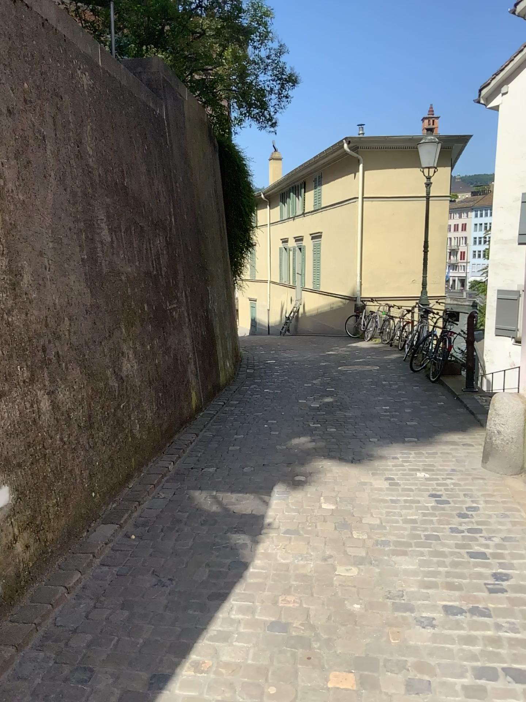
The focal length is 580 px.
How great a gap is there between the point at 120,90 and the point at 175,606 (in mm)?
3832

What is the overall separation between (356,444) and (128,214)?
2.64 meters

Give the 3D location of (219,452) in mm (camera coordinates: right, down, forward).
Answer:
(-371, 855, 4820)

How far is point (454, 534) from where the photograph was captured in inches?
124

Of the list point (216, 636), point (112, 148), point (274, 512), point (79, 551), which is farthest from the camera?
point (112, 148)

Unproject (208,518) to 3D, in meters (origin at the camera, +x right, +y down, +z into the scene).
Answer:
(-0.33, 1.00, 3.45)

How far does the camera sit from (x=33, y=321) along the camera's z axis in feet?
9.26

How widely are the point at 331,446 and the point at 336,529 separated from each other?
1674mm

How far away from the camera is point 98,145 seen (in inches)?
154

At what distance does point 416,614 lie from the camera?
243 cm

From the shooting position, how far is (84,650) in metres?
2.23

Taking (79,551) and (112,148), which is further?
(112,148)

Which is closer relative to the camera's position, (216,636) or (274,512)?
(216,636)

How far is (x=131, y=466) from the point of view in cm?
409

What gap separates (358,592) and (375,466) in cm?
179

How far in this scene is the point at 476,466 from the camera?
4238mm

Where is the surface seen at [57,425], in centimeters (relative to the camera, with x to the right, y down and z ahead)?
(-104, 38, 295)

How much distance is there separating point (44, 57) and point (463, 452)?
394 centimetres

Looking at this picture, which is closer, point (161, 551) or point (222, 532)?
point (161, 551)

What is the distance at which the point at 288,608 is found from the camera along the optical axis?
2480mm

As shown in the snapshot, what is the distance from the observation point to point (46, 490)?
2.77 m

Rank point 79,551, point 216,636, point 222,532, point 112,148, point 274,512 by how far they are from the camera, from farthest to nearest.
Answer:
point 112,148
point 274,512
point 222,532
point 79,551
point 216,636

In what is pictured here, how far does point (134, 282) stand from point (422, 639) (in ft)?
10.3
